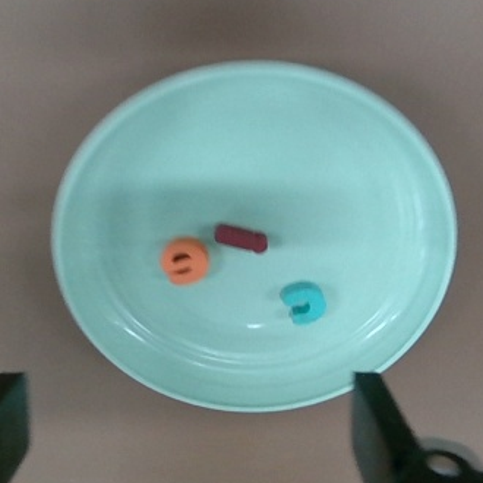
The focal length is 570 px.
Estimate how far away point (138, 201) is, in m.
0.290
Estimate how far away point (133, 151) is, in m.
0.275
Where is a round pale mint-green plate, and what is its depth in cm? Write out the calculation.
Location: (286, 151)
Endpoints: (53, 236), (455, 236)
Size in the image = 455 − 53 = 402 px
Physical size ≈ 19.7 cm
Distance from the camera = focal length × physical size ÷ size in the image = 570 × 19.7 ÷ 402 = 27.9 cm
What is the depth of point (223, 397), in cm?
32.1
